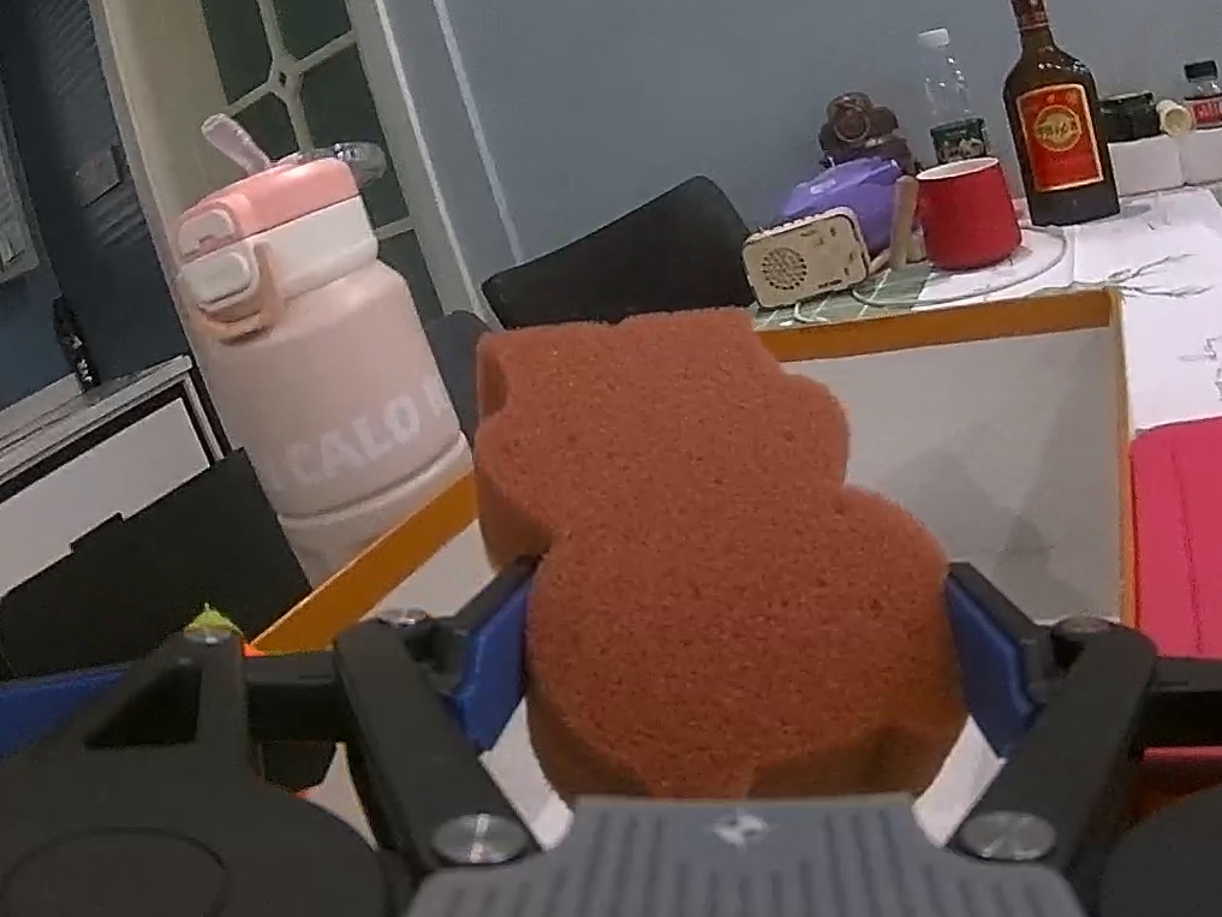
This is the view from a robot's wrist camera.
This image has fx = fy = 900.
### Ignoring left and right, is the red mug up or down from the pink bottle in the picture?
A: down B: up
B: up

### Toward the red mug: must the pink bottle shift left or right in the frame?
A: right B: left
A: right

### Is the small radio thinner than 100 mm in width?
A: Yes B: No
A: Yes

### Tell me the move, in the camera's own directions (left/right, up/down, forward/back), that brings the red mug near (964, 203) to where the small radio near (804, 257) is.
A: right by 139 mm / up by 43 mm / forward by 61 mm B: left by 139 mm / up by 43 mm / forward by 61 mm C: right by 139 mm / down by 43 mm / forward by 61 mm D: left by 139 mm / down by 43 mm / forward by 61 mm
D: left by 139 mm / down by 43 mm / forward by 61 mm

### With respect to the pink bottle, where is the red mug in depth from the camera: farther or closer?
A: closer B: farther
B: farther

